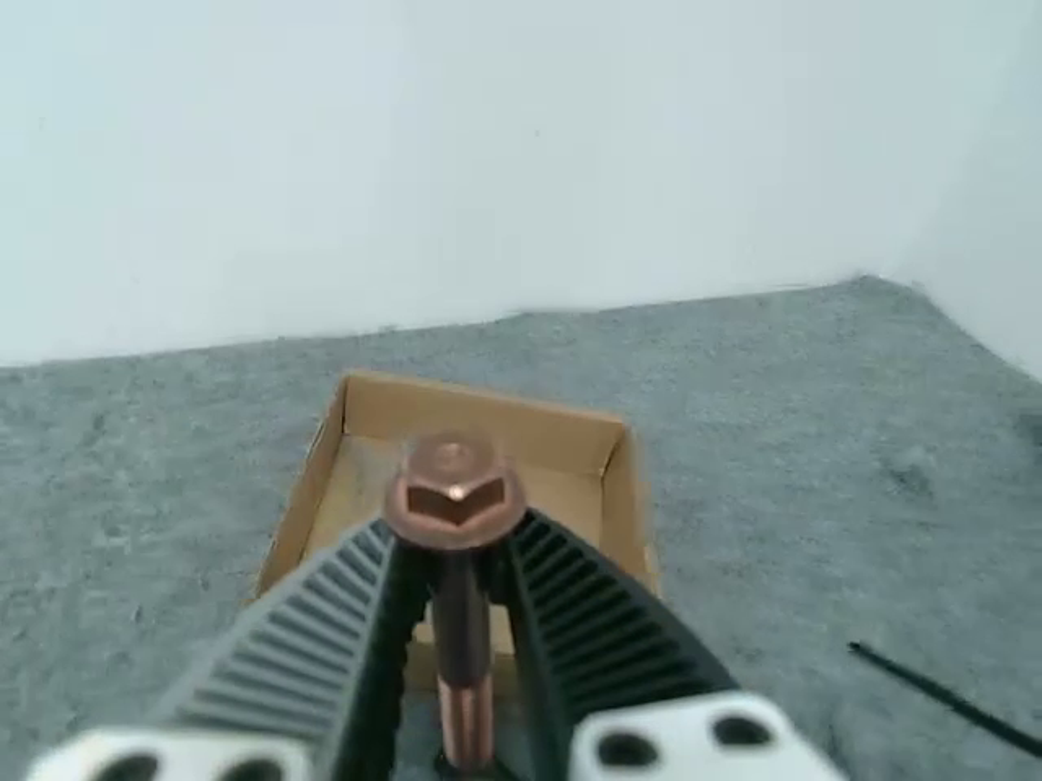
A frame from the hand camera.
Is the 8 mm opening of the gripper wide enough for the copper-coloured hex-head bolt near 453,495?
No
If the cardboard box near 573,456 were pushed to the copper-coloured hex-head bolt near 453,495, would it move closer to the viewer or farther from the viewer?
Closer
